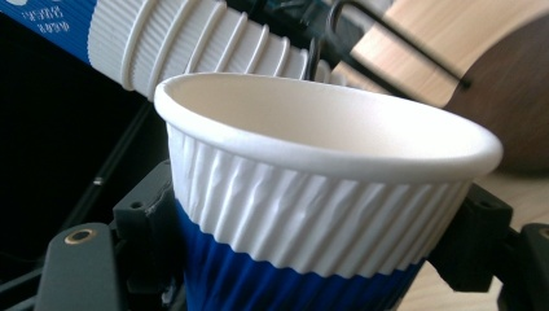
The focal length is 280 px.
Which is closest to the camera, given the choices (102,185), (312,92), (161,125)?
(312,92)

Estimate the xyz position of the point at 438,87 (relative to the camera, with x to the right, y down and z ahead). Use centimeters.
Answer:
(14.6, -6.0, 24.9)

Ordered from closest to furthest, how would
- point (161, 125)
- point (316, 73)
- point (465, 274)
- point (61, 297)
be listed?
1. point (61, 297)
2. point (465, 274)
3. point (316, 73)
4. point (161, 125)

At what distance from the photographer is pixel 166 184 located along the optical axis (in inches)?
2.90

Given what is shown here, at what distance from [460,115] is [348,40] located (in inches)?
69.87

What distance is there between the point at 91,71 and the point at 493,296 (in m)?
1.482

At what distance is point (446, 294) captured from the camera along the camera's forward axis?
16.9 centimetres

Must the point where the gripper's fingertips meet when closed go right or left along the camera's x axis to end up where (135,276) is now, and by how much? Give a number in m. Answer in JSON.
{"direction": "left", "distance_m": 0.041}

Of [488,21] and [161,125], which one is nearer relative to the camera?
[488,21]

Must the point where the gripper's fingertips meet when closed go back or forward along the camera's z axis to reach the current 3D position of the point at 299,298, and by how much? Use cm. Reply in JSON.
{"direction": "back", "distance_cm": 5.8}

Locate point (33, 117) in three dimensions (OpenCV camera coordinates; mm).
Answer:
(-904, -142, 1048)

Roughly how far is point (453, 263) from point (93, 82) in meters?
1.451

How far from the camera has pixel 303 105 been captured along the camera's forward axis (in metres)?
0.096

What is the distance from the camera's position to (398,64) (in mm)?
321

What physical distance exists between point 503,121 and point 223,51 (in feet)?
0.567

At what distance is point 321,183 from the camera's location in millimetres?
43

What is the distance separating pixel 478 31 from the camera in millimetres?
234

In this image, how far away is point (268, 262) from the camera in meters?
0.052

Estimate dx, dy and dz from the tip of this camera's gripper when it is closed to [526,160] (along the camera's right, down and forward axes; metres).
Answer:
(0.128, -0.004, 0.039)

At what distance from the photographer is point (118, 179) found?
3.462 ft

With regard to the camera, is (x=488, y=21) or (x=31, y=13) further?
(x=488, y=21)

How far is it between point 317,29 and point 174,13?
1.589 meters

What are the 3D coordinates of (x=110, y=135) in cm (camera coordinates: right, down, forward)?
(-66.4, -8.0, 114.0)

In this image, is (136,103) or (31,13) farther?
(136,103)

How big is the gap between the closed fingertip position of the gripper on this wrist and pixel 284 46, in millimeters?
97

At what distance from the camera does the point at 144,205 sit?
0.064 metres
